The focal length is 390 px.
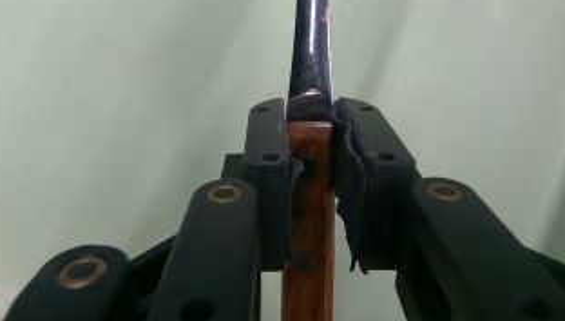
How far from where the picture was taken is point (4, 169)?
143 mm

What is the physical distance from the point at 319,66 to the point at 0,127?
0.123 meters

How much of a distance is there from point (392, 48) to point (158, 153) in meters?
0.104

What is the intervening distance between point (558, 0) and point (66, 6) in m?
0.210

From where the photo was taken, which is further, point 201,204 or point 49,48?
point 49,48

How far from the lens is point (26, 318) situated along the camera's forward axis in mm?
52

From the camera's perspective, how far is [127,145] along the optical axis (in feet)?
0.488

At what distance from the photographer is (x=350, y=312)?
154 mm

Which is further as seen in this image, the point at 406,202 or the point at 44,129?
the point at 44,129

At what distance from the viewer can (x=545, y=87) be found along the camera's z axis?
0.171 m

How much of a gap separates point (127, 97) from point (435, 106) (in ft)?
0.408

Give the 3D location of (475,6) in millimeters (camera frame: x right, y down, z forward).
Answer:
(85, -67, 169)

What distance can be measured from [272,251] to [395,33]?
0.119 metres

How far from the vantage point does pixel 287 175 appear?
81mm

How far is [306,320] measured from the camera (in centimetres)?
10.3

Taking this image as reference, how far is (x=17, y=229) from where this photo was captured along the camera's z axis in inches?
5.61

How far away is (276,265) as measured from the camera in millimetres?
86

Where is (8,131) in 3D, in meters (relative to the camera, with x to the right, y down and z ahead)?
(-0.101, -0.011, 0.144)

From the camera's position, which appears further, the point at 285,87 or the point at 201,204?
the point at 285,87

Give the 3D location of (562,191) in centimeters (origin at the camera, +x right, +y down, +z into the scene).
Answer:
(11.8, 1.3, 16.5)

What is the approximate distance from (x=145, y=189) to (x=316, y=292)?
80 millimetres
